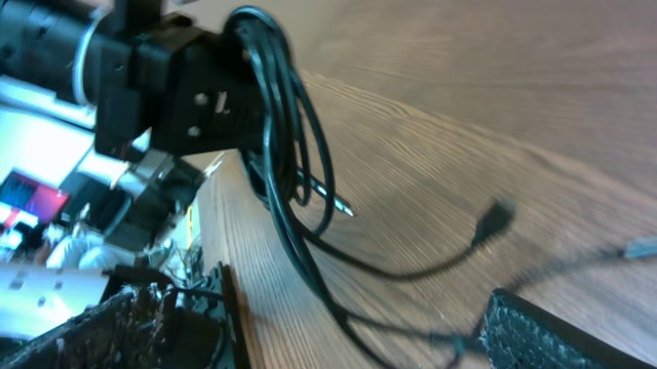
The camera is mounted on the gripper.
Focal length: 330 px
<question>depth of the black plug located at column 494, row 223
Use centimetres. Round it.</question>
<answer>28 cm</answer>
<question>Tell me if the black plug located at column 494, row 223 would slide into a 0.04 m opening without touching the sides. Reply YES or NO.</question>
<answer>YES</answer>
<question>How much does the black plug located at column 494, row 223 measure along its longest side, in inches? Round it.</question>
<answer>2 in</answer>
